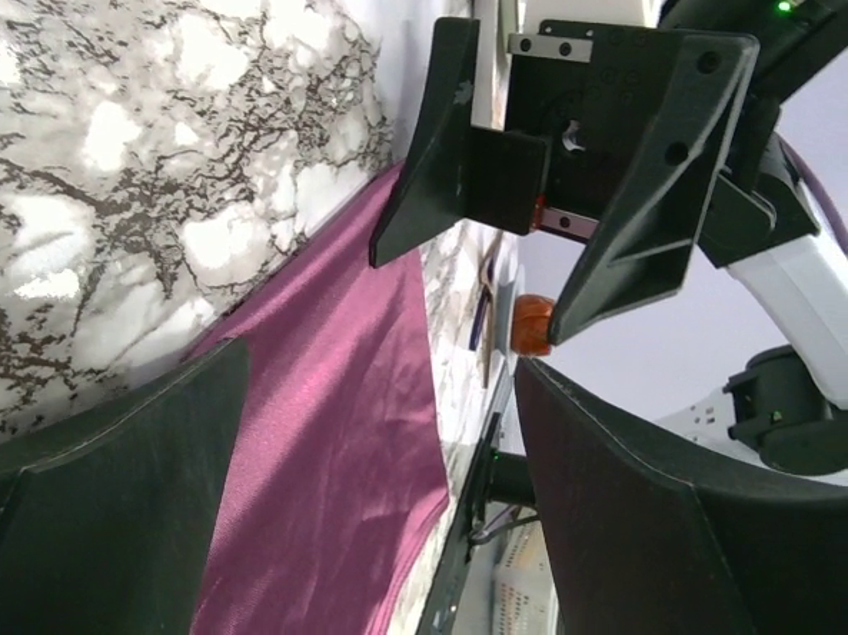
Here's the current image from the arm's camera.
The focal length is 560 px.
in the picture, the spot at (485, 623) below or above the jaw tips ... below
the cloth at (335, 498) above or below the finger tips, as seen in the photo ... below
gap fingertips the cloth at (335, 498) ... 11.8cm
